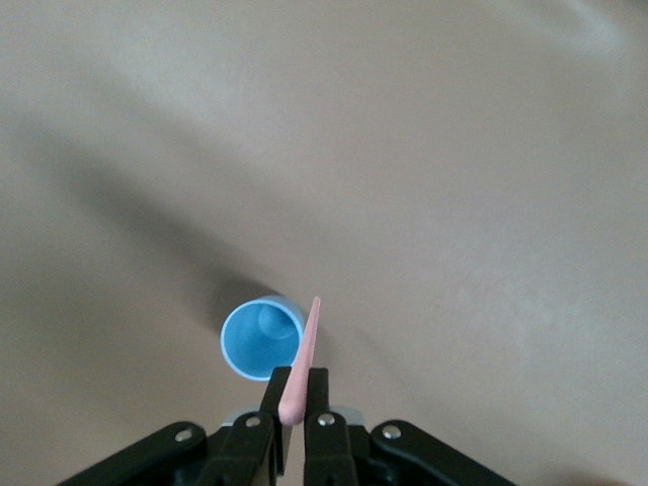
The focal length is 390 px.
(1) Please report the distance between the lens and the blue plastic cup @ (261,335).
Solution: Approximately 0.46 meters
